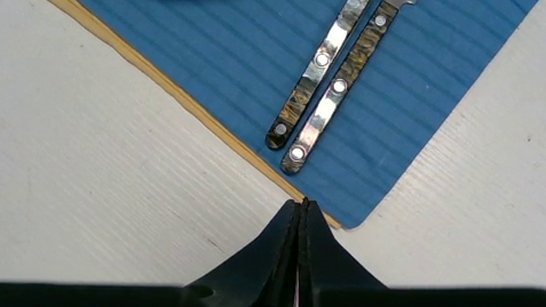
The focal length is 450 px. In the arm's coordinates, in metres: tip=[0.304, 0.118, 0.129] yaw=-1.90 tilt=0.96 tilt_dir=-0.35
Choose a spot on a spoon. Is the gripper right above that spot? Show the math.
Spoon: at (354, 10)
Where the gripper would land: (301, 204)
Gap right in the image ~ 0.029 m
Gap up in the image ~ 0.111 m
Image right, in the arm's axes = (cos(yaw), sin(yaw)) = (cos(-1.90), sin(-1.90)) = (-0.323, -0.946)
Image up, in the arm's axes = (-sin(yaw), cos(yaw)) = (0.946, -0.323)
Move = gap right * image right + gap up * image up = 0.029 * (-0.323, -0.946) + 0.111 * (0.946, -0.323) = (0.096, -0.063) m
New position = tip + move = (0.304, 0.118) + (0.096, -0.063) = (0.400, 0.055) m
Distance to move = sqrt(0.096**2 + (-0.063)**2) = 0.115 m
Lined up (within 0.02 m)? 0.115 >= 0.02, so no
